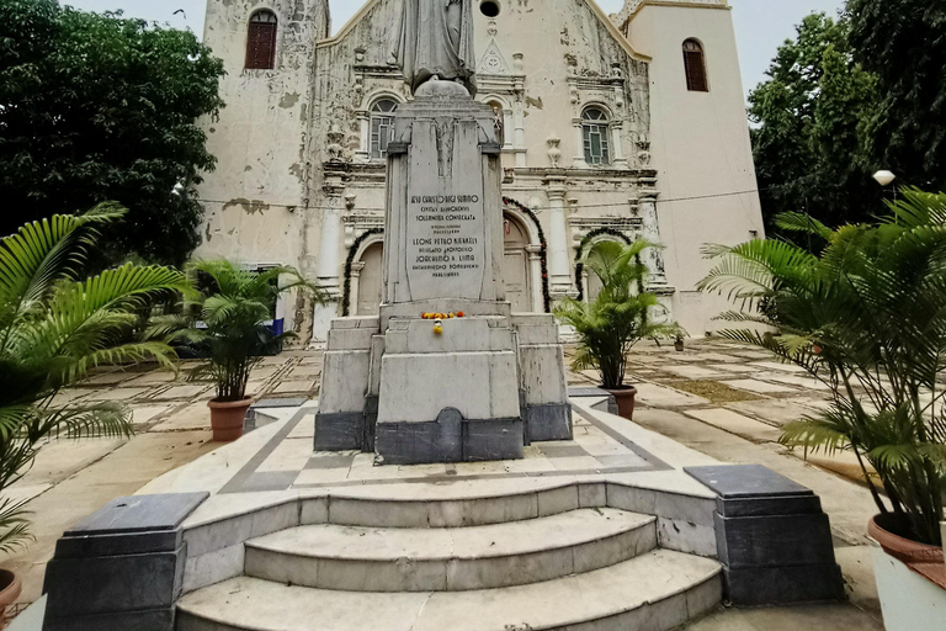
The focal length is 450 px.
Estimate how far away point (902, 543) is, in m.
1.79
